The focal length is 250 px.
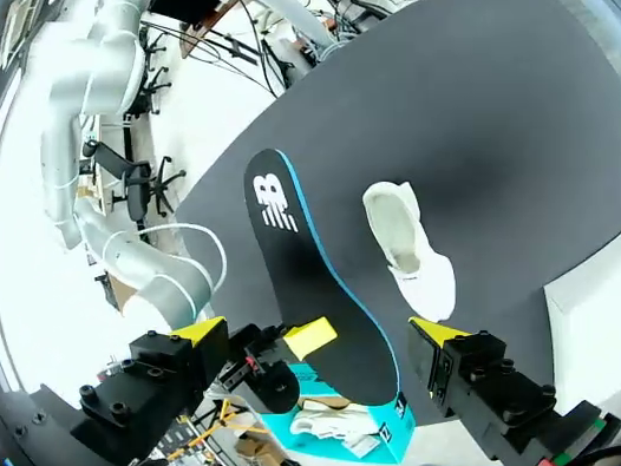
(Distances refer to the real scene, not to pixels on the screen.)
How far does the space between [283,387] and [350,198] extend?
39.3 cm

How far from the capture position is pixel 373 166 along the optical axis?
0.487m

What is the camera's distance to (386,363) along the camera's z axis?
7.10 inches

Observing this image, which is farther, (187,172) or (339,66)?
(187,172)

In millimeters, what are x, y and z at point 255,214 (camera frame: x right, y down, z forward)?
(-49, -17, 218)

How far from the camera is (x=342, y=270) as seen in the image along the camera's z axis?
1.842 ft

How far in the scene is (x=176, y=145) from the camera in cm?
223.9

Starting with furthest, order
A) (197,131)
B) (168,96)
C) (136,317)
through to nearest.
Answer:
1. (168,96)
2. (197,131)
3. (136,317)

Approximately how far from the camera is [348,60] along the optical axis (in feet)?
1.535

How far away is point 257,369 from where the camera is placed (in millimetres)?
223

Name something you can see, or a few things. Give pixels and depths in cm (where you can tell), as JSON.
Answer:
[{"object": "insole", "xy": [321, 281], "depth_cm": 19.5}, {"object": "table", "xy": [510, 92], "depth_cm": 30.5}, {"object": "shoe", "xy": [410, 245], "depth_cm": 37.6}, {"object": "shoebox", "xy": [616, 281]}]

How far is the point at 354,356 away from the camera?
0.195 metres

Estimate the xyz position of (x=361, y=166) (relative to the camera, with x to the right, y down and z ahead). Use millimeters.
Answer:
(107, -138, 500)

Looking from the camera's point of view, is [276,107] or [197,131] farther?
[197,131]

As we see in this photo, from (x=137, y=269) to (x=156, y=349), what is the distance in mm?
384

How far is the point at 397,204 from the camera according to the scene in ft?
1.292

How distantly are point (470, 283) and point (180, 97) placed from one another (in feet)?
9.584

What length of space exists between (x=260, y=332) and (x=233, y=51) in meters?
1.376
